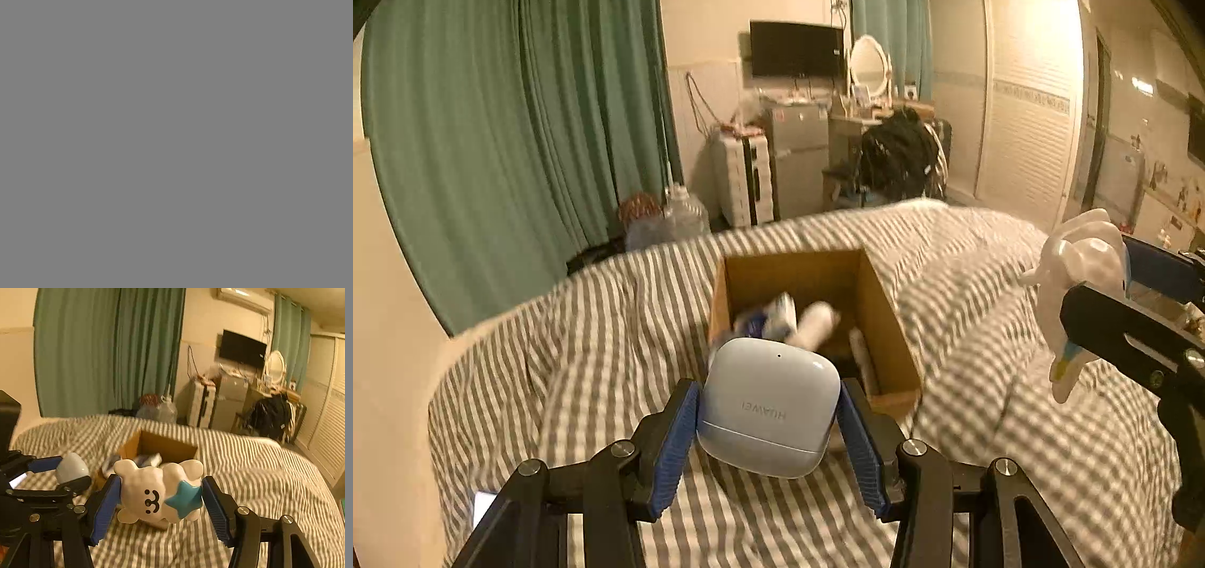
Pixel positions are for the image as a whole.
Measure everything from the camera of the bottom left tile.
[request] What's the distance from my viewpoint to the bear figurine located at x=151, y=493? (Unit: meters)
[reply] approximately 0.100m
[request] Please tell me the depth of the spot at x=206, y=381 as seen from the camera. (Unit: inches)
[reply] approximately 76.4in
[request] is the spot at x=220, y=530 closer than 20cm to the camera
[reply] yes
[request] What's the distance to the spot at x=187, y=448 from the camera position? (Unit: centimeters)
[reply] approximately 44.3cm
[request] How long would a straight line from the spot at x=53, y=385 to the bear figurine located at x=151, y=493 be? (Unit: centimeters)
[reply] approximately 117.4cm
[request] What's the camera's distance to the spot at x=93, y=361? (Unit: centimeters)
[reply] approximately 143.9cm
